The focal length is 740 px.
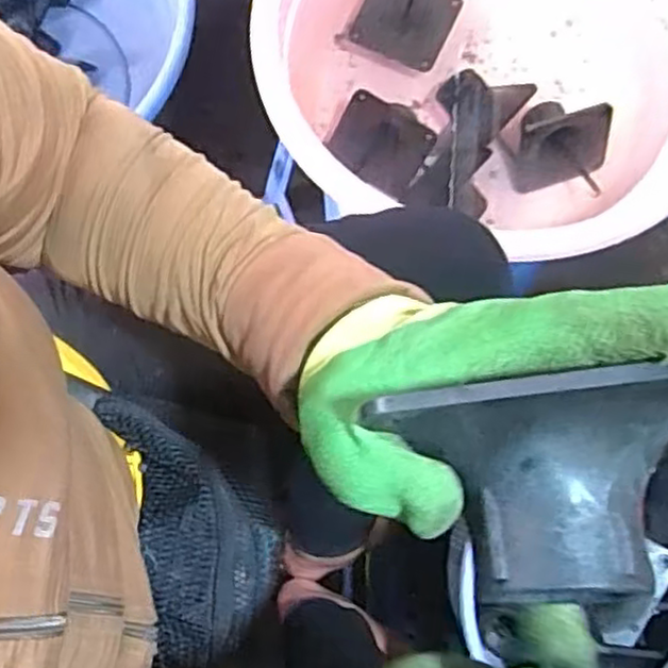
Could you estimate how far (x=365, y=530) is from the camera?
76.5 cm

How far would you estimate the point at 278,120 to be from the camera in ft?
2.17

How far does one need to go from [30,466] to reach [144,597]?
13.7 cm

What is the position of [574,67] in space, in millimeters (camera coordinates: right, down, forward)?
(234, -267, 844)

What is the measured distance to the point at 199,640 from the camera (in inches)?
13.26

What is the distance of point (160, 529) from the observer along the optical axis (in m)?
0.35

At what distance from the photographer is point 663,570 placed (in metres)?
0.59

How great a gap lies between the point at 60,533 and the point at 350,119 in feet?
1.95

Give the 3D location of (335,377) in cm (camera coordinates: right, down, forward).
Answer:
(-0.2, 1.5, 24.0)

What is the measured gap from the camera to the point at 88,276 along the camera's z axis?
0.35m

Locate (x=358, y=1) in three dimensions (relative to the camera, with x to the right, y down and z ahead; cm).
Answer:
(1.6, -33.9, 81.6)

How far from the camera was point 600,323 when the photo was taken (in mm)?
199

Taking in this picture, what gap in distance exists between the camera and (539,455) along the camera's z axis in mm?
207

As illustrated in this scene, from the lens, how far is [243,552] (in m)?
0.35

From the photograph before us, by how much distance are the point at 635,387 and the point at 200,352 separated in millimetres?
284

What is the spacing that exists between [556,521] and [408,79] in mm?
672

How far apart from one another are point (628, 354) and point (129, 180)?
0.23 meters
